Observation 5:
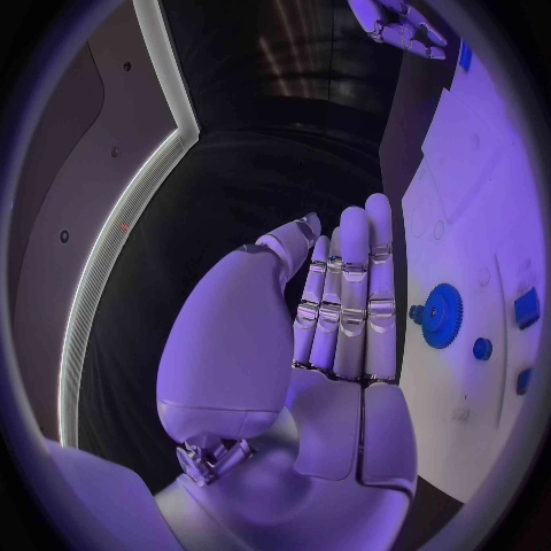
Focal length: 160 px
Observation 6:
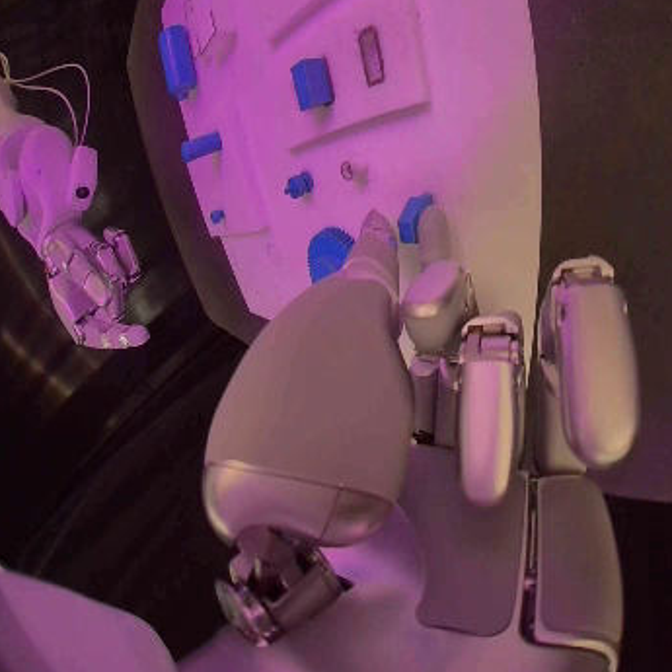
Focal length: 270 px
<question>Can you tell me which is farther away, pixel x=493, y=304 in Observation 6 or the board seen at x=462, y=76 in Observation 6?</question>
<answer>pixel x=493, y=304 in Observation 6</answer>
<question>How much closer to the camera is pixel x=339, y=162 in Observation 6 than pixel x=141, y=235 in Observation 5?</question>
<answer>682 millimetres</answer>
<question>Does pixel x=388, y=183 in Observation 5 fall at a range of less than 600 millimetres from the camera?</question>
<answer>yes</answer>
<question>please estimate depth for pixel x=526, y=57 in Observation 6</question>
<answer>~63 millimetres</answer>
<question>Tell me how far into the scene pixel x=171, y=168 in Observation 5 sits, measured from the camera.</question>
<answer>~1055 millimetres</answer>
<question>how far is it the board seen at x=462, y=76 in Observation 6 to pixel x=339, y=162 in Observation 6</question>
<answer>~89 millimetres</answer>
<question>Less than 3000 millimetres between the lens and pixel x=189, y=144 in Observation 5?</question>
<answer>yes</answer>
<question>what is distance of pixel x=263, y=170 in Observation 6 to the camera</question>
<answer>~210 millimetres</answer>
